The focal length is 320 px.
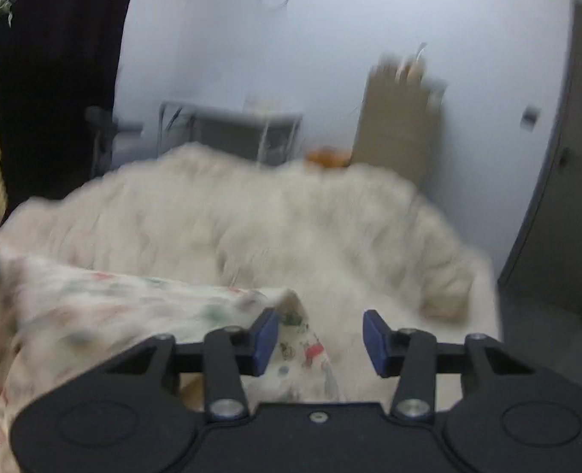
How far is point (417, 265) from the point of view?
647mm

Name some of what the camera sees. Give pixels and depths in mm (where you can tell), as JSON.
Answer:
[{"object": "thick cream fluffy blanket", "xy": [309, 228], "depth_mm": 543}, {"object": "brown cabinet", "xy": [399, 125], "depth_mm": 1392}, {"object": "dark curtain", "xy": [53, 69]}, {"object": "garment", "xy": [117, 304]}, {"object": "small desk", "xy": [233, 120], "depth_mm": 2052}]

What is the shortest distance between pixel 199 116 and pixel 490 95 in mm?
1974

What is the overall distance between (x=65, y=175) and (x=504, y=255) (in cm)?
267.3

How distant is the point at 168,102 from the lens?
234.3 cm

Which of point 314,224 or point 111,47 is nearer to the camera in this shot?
point 314,224

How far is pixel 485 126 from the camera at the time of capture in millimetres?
1437

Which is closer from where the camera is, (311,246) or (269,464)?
(269,464)

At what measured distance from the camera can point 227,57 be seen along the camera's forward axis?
2.101m

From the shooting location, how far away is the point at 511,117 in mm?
1341

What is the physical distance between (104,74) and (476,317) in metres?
2.369

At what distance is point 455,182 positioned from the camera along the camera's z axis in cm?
163.0

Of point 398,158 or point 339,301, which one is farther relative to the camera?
point 398,158

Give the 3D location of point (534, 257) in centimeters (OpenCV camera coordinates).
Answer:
(142.0, 11.9, 145.4)

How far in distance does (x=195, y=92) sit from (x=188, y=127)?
333mm

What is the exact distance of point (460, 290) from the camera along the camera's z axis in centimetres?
66.1

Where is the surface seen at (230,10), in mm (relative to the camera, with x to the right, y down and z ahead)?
(-507, -1730, 1962)

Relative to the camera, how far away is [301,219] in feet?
1.840
